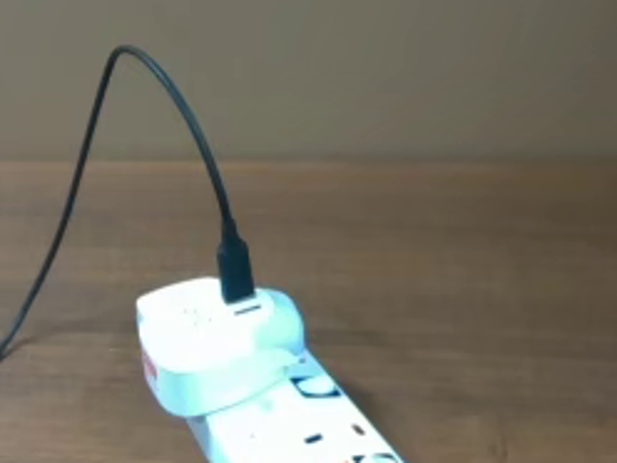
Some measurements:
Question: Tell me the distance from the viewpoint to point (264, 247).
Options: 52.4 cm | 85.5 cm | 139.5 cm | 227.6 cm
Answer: 52.4 cm

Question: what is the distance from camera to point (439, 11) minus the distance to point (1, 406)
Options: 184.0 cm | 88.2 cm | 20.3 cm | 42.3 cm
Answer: 20.3 cm

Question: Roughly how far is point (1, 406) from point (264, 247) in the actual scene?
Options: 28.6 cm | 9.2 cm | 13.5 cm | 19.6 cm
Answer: 19.6 cm

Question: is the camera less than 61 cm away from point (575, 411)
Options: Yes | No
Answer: Yes

